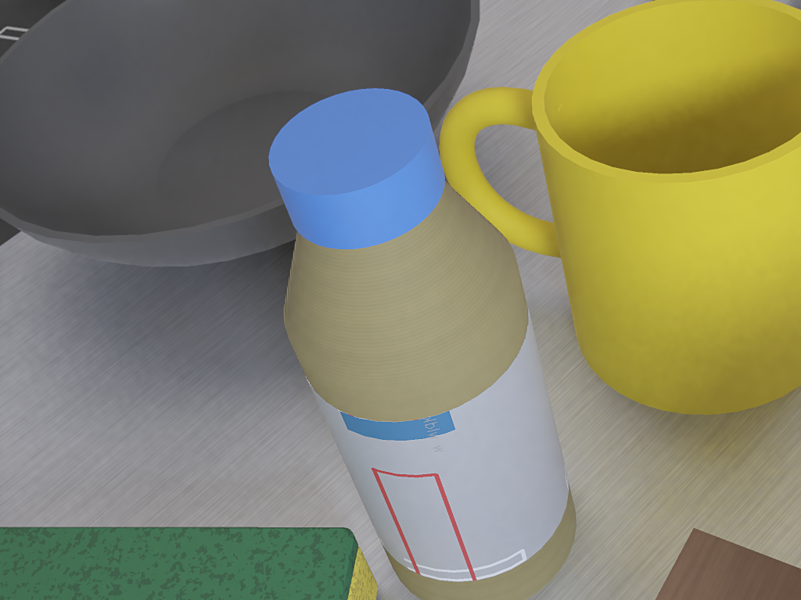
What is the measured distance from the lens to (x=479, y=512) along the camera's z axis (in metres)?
0.25

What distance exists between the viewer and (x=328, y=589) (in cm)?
26.6

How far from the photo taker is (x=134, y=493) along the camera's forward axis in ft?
1.10

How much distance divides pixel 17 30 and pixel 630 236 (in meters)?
0.38

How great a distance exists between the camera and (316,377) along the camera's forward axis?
9.15 inches

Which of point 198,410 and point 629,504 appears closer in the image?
point 629,504

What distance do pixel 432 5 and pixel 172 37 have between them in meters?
0.11

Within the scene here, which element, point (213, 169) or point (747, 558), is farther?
point (213, 169)

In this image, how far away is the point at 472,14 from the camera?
0.38 metres

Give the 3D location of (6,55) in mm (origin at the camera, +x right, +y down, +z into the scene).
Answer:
(-145, -90, 432)

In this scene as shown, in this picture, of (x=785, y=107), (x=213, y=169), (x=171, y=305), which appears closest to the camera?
(x=785, y=107)

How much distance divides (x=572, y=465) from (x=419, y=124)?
0.13 m

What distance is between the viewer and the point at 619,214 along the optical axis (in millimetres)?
265

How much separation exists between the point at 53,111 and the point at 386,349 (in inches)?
10.47

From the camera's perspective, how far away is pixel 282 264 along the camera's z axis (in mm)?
388

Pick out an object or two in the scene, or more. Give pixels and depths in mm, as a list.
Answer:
- mug [668, 244]: 265 mm
- bottle [421, 352]: 219 mm

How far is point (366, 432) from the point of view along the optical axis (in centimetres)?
23.6

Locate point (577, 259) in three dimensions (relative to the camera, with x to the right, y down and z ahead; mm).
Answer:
(44, -10, 292)
